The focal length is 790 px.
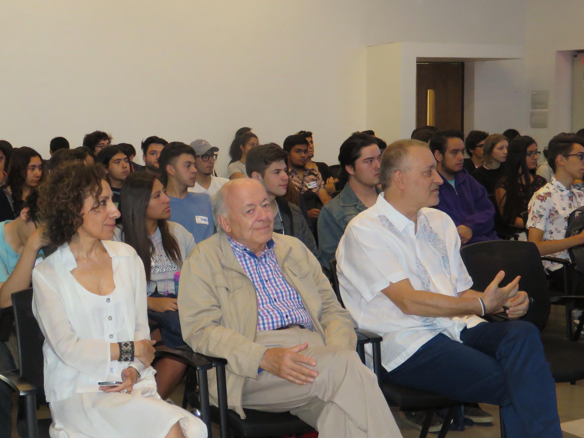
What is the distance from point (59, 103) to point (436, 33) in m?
5.32

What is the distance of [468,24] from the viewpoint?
36.9 ft

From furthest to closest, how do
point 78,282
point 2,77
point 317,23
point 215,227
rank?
point 317,23 > point 2,77 > point 215,227 > point 78,282

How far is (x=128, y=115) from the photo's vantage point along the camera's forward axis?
8.94m

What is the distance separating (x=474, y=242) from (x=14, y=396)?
2.48m

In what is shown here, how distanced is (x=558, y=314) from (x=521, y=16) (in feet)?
22.8

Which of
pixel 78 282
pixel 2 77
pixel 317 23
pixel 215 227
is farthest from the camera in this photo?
pixel 317 23

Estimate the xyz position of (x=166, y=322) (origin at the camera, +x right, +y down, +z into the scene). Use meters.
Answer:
(-0.52, 0.43, 3.26)

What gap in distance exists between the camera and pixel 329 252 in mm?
4201

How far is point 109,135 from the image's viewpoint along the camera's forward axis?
8193 millimetres

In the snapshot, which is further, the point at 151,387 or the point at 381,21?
the point at 381,21

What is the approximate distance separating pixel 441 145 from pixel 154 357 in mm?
3278

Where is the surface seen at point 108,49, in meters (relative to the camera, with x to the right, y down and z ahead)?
(-2.05, -1.89, 8.77)

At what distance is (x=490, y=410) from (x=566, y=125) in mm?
8334

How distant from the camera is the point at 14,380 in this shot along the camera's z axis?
7.73 feet

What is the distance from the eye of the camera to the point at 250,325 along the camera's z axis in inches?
106

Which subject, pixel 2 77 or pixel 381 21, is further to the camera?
pixel 381 21

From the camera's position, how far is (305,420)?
254 centimetres

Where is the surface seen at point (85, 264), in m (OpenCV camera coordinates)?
(-0.69, 0.15, 2.60)

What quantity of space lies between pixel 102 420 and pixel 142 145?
6.29m

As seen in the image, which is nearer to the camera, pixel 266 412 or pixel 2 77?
pixel 266 412

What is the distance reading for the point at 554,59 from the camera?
1121 centimetres

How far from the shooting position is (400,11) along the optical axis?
35.2 feet
